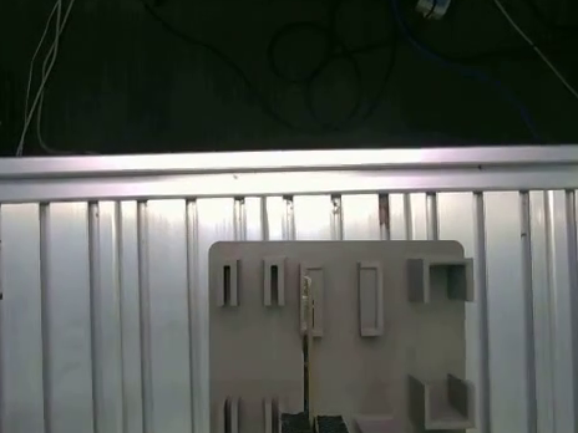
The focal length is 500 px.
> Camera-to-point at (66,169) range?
About 0.401 meters.
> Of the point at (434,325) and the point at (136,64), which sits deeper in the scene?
The point at (136,64), it's more distant.
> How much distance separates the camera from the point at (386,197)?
Around 0.415 meters.
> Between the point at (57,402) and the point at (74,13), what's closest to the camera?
The point at (57,402), by the look of it.
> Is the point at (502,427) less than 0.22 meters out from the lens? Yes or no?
No.
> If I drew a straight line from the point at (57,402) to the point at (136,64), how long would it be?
About 1.043 meters, straight-line.
